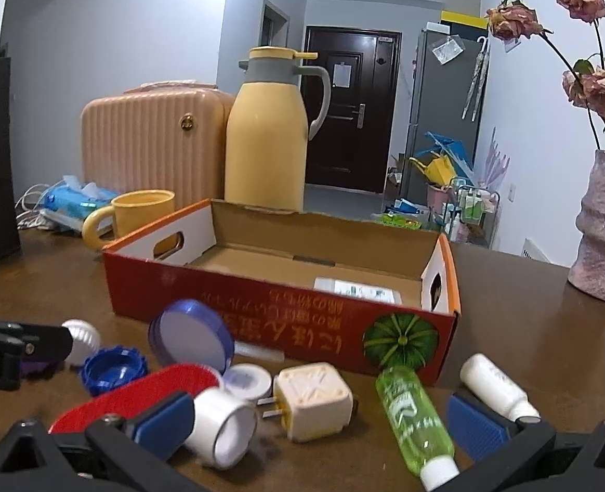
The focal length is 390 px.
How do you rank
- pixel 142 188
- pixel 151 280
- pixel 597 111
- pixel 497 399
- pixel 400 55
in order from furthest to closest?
1. pixel 400 55
2. pixel 142 188
3. pixel 597 111
4. pixel 151 280
5. pixel 497 399

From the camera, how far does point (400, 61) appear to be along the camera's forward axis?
4270 millimetres

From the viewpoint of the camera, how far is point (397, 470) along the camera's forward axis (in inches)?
8.28

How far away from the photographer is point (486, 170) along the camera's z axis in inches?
92.93

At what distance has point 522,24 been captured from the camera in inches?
15.23

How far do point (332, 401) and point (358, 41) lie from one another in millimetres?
4953

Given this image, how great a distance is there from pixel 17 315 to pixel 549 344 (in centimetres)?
61.1

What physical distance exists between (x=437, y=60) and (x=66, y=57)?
334.3cm

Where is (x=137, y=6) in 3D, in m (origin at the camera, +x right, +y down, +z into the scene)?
(-1.403, -2.101, 2.632)

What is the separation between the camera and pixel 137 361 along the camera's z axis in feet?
0.89

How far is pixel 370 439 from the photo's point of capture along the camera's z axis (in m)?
0.24

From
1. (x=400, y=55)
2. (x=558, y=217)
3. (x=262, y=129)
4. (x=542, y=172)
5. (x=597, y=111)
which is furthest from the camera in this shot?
(x=400, y=55)

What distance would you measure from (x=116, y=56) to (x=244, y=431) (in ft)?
11.62

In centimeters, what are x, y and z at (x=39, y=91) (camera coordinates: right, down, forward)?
(-270.2, -170.5, 309.2)

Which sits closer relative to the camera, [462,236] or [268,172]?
[268,172]

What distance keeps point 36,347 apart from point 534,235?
1.64 m

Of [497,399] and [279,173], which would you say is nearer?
[497,399]

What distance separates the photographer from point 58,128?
10.365 ft

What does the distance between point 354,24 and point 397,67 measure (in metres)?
0.79

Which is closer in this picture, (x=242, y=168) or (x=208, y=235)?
(x=208, y=235)

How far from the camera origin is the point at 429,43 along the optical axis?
2.68 m

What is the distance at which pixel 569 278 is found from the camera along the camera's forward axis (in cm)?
56.2

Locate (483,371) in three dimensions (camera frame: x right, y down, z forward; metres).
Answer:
(0.145, 0.097, 0.274)
